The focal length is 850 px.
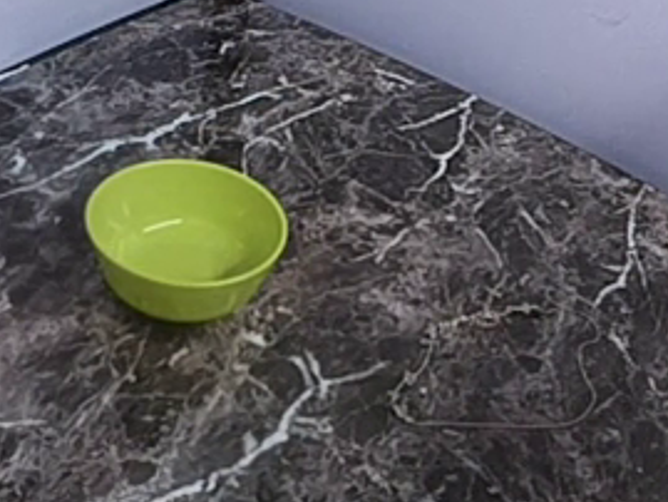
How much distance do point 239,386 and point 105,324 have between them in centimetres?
8.6

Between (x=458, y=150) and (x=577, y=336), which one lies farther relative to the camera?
(x=458, y=150)

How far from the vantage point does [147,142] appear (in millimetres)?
616

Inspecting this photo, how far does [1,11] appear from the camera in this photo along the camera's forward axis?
2.160 ft

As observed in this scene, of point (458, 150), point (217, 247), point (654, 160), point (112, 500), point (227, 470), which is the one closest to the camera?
point (112, 500)

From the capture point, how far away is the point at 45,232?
0.519m

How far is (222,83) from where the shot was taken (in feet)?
2.307

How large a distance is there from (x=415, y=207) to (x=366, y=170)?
5.3 centimetres

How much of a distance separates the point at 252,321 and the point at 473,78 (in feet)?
1.524

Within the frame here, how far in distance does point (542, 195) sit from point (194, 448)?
0.374 meters

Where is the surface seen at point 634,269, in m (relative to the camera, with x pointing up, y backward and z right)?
(-0.011, -0.617, 0.227)

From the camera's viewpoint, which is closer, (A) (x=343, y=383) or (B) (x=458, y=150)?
(A) (x=343, y=383)

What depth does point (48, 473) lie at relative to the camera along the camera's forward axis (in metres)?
0.386

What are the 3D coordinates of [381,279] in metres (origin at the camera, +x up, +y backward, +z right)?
(-0.018, -0.547, 0.030)

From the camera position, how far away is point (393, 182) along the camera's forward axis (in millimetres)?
634

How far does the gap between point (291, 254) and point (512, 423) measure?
0.177 metres

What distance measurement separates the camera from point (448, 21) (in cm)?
84.2

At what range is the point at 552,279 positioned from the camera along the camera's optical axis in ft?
1.924

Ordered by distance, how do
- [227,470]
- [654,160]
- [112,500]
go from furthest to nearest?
1. [654,160]
2. [227,470]
3. [112,500]

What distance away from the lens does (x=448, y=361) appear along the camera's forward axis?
0.501 meters

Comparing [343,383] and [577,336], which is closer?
[343,383]

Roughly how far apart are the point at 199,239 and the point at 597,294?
277 millimetres

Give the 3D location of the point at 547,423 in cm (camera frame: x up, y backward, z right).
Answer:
(-9.8, -47.9, 12.5)
